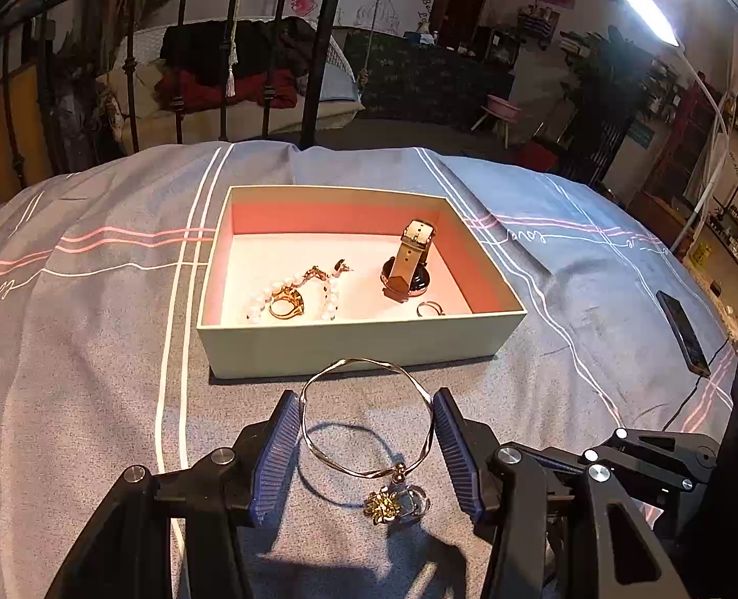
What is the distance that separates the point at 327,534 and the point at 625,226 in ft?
2.50

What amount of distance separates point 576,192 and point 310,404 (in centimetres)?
68.3

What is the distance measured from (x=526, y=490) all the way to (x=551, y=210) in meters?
0.50

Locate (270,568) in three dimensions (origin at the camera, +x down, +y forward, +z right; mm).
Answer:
(121, 100, -45)

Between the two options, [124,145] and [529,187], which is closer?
[529,187]

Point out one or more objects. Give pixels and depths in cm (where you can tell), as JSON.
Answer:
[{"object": "pearl strand", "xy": [265, 299]}, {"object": "open box", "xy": [358, 338], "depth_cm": 16.7}, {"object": "silver ring", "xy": [415, 501]}, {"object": "small ring", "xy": [429, 308]}, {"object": "watch", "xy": [410, 268], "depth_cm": 22.5}, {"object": "thin gold bangle", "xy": [366, 421]}]

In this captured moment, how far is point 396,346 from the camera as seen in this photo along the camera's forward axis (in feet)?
0.59

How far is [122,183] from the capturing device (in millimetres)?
270

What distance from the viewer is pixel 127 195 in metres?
0.25

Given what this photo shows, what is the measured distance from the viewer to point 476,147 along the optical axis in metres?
2.25

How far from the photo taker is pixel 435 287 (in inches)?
10.39

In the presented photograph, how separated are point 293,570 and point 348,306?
0.17 m

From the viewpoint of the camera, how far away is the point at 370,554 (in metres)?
0.12

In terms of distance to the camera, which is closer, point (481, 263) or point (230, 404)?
point (230, 404)

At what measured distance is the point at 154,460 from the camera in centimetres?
11.8

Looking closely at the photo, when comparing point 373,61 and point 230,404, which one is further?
point 373,61

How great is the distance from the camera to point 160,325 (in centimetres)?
17.9

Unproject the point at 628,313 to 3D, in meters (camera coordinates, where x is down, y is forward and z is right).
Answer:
(0.013, 0.300, 0.324)
